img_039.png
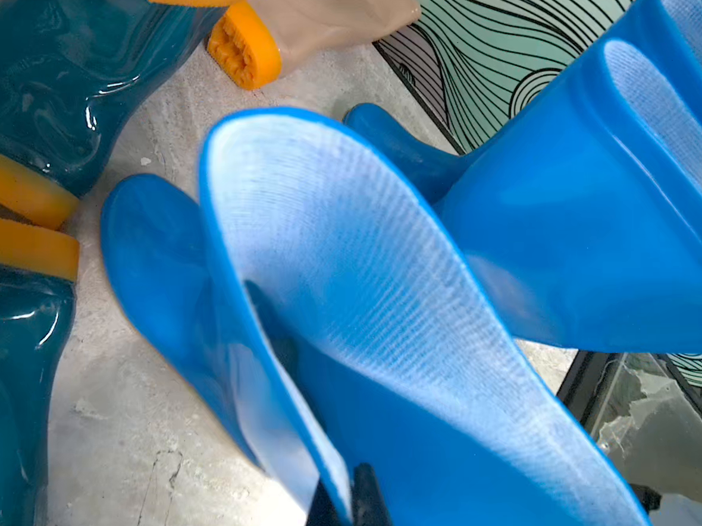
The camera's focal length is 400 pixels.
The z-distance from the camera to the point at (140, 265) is 0.307 metres.
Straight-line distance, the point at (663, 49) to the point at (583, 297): 0.134 metres.
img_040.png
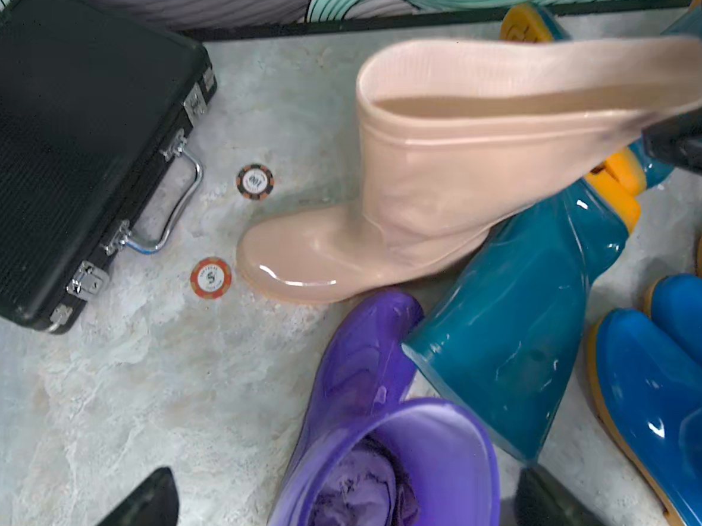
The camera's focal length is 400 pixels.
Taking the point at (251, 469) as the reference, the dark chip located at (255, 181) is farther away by 0.071 metres.
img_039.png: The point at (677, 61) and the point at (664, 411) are 0.501 metres apart.
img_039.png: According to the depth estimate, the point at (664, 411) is 0.541 metres from the camera.
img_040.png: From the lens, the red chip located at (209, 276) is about 0.408 metres away.
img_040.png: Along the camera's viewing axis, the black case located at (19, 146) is 0.364 metres out.
